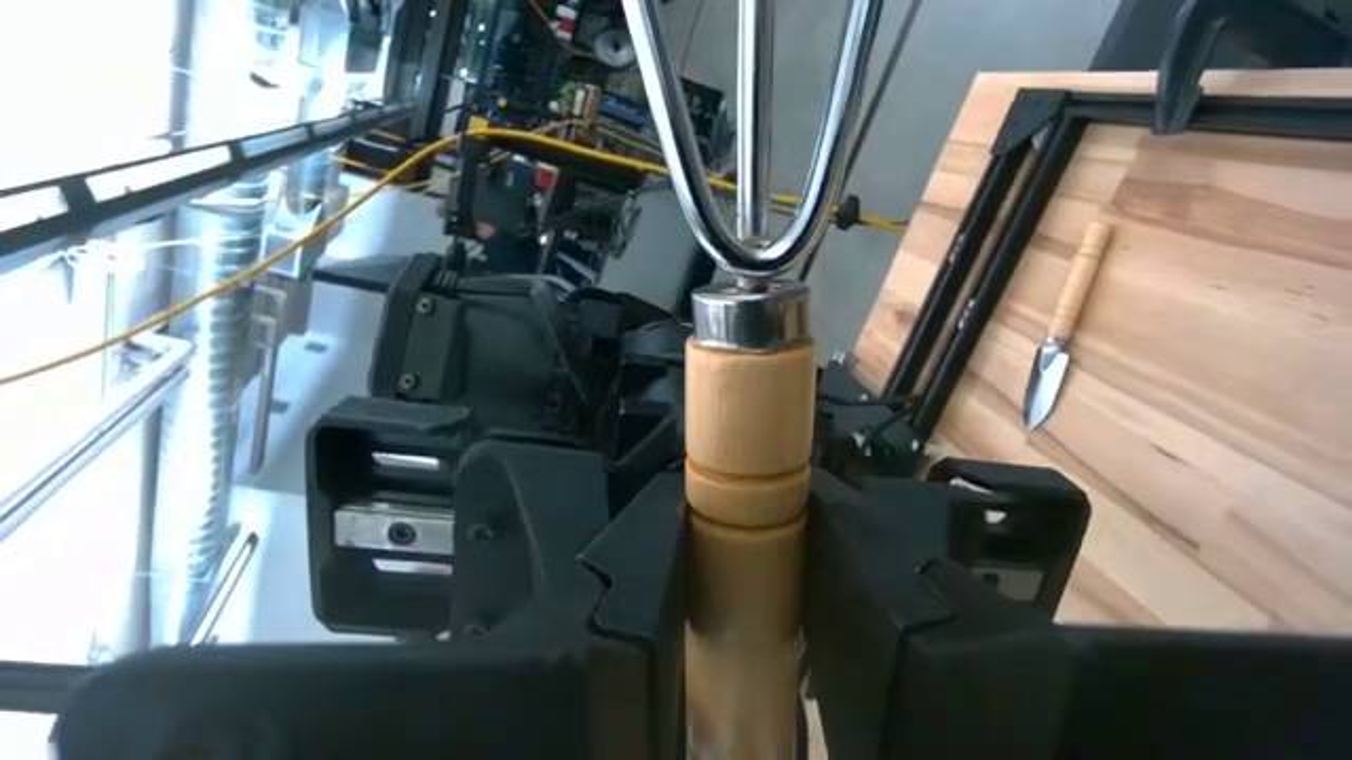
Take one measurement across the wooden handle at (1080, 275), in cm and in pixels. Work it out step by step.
Physical size ≈ 9.5 cm
Opposite edges: (1055, 339), (1102, 223)
Apparent size = √((1102 − 1055)² + (339 − 223)²) = 125 px
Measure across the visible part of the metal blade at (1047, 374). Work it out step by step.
Physical size ≈ 7.4 cm
Opposite edges: (1029, 430), (1058, 342)
Apparent size = √((1058 − 1029)² + (430 − 342)²) = 93 px
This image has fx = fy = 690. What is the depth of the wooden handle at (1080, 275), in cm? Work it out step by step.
Depth = focal length × physical size / apparent size = 690 × 9.5 / 125 = 52.4 cm
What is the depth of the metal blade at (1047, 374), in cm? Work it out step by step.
Depth = focal length × physical size / apparent size = 690 × 7.4 / 93 = 54.9 cm
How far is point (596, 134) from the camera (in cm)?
438.7
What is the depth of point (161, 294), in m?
3.804
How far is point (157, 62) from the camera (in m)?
3.283
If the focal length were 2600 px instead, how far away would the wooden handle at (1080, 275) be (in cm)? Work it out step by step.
Depth = focal length × physical size / apparent size = 2600 × 9.5 / 125 = 197.6 cm
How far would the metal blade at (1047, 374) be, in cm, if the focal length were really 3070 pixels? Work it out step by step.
Depth = focal length × physical size / apparent size = 3070 × 7.4 / 93 = 244.3 cm
